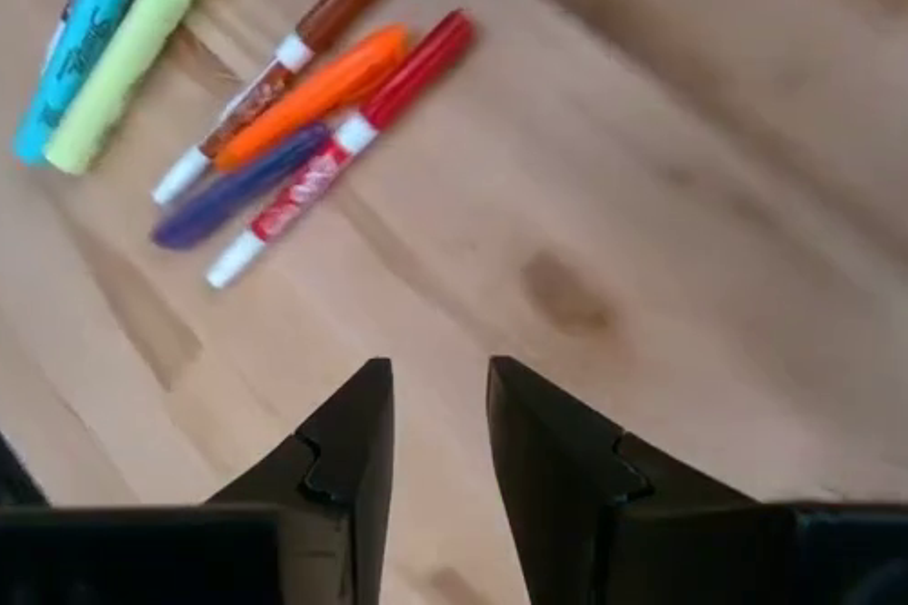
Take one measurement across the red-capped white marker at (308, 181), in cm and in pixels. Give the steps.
Actual size ≈ 13.8 cm
Endpoints: (208, 282), (471, 20)
Apparent size = sqrt((471 - 208)^2 + (282 - 20)^2) = 371 px
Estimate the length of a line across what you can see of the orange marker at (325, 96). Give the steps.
Actual size ≈ 8.5 cm
Endpoints: (221, 170), (409, 37)
Apparent size = sqrt((409 - 221)^2 + (170 - 37)^2) = 230 px
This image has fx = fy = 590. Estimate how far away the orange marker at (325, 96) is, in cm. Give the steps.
Distance = focal length * actual size / apparent size = 590 * 8.5 / 230 = 21.8 cm
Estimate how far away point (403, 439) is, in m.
0.21
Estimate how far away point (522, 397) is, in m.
0.09
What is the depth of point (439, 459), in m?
0.21
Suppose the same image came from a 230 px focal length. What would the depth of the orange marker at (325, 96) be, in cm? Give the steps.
Distance = focal length * actual size / apparent size = 230 * 8.5 / 230 = 8.5 cm
